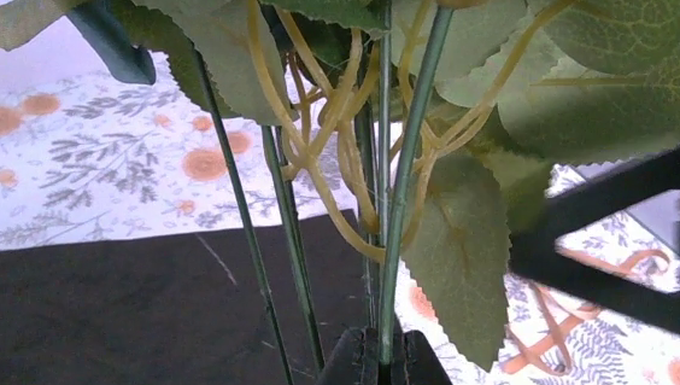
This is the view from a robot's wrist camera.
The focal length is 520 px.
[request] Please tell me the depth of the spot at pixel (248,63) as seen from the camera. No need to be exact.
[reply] 10 cm
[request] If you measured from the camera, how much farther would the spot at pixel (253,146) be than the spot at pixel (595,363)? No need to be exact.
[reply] 7 cm
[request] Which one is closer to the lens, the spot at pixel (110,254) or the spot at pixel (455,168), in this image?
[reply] the spot at pixel (455,168)
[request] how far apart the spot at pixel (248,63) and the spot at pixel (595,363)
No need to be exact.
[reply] 46 cm
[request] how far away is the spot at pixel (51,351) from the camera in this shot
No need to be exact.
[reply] 36 cm
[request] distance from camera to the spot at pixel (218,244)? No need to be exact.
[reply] 44 cm
